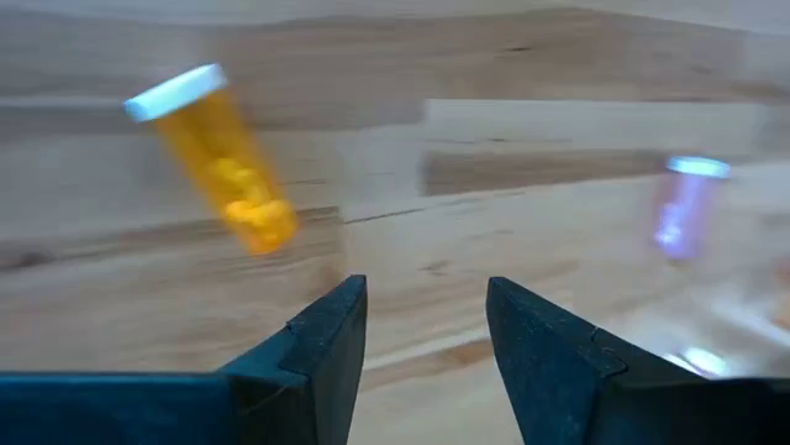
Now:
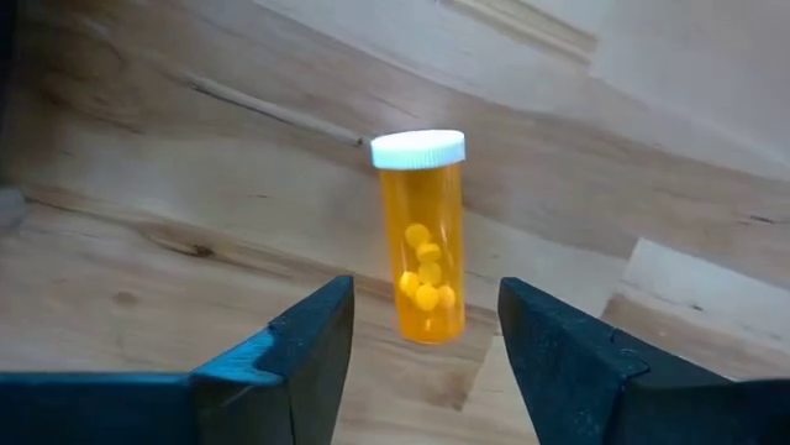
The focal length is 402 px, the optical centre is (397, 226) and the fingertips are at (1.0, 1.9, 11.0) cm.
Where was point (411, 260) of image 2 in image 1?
[229, 191]
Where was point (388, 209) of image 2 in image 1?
[182, 154]
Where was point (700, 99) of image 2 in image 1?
out of view
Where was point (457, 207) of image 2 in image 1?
[241, 129]
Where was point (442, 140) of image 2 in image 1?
[191, 74]
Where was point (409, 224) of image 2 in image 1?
[209, 160]
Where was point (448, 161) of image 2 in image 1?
[203, 91]
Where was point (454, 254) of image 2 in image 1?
[261, 171]
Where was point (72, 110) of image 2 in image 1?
out of view
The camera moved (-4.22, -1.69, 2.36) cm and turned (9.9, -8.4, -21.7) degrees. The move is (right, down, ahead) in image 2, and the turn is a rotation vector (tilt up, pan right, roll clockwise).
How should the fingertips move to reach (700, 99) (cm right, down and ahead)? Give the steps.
In image 1: out of view, so can't triangulate
Estimated depth ≈ 14.3 cm
Right of the camera ≈ 11.0 cm
Down from the camera ≈ -4.6 cm
Offset = (right, down, depth) − fingertips = (11.0, -4.6, 14.3) − (1.0, 1.9, 11.0) = (10.0, -6.5, 3.3) cm
Between the fingers? no
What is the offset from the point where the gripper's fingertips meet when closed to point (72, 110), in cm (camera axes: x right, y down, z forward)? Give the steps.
In image 1: out of view, so can't triangulate
Estimated depth ≈ 11.6 cm
Right of the camera = (x − centre x) × depth / focal length = (72 − 397) × 11.6 / 402 = -9.4 cm
Down from the camera = (y − centre y) × depth / focal length = (110 − 226) × 11.6 / 402 = -3.3 cm
Offset = (right, down, depth) − fingertips = (-9.4, -3.3, 11.6) − (1.0, 1.9, 11.0) = (-10.4, -5.2, 0.6) cm
Between the fingers? no
